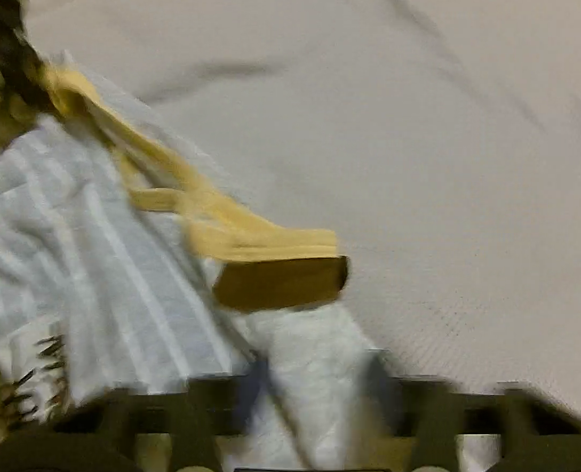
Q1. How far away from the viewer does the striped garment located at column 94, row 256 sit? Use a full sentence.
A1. The striped garment located at column 94, row 256 sits 146 mm from the camera.

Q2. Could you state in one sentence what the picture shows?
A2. The picture shows a blurry close view of a striped cloth item with yellow trim resting on a pale surface.

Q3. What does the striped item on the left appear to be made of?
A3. It appears to be made of woven fabric.

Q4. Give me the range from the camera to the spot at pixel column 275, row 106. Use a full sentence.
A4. The distance from the camera to the spot at pixel column 275, row 106 is 186 mm.

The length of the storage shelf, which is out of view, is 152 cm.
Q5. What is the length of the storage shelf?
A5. The storage shelf is 152 cm long.

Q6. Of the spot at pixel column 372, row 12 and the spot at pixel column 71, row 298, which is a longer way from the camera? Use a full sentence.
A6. Of the two, the spot at pixel column 372, row 12 and the spot at pixel column 71, row 298, the farther is the spot at pixel column 372, row 12.

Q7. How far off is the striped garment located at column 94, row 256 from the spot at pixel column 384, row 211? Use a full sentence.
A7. The estimated distance from the striped garment located at column 94, row 256 to the spot at pixel column 384, row 211 is 121 mm.

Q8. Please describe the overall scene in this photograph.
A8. A grey and white striped cloth lies on a pale, slightly wrinkled surface, with a yellow band running along its upper edge and a brown patch at the band's end. Dark, blurred shapes, probably parts of the gripper, appear along the bottom edge. The image is rather blurry overall.

